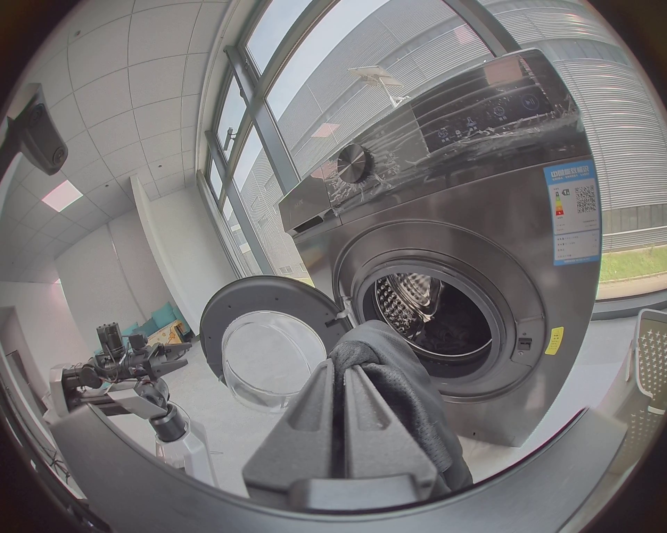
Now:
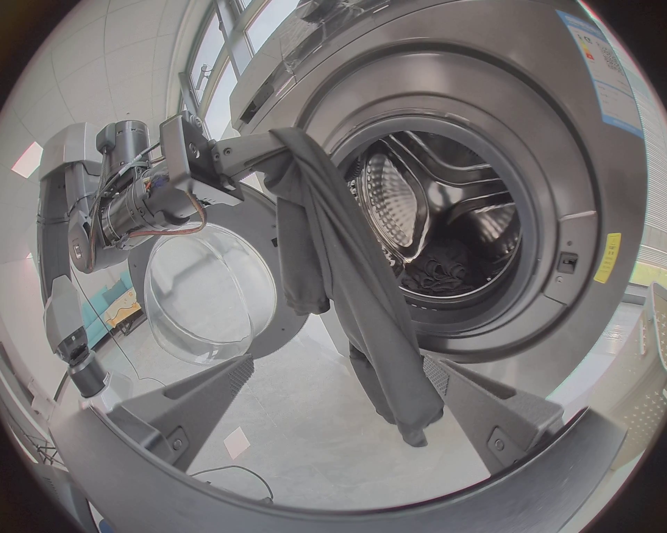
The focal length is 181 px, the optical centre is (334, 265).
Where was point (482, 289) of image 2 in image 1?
[478, 351]
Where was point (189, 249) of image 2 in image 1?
[263, 331]
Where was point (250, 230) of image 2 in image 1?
[308, 316]
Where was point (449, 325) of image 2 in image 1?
[455, 379]
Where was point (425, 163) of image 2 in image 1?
hidden
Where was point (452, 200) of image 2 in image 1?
hidden
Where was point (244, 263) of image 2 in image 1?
[306, 340]
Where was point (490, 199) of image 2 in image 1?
hidden
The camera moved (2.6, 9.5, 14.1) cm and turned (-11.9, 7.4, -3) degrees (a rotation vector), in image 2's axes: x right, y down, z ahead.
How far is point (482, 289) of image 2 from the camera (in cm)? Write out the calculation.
Same point in image 1: (478, 351)
Lens distortion: too large to triangulate
Estimated depth ≈ 24.1 cm
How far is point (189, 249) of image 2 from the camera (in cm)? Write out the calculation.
Same point in image 1: (263, 331)
Lens distortion: too large to triangulate
Estimated depth ≈ 26.8 cm
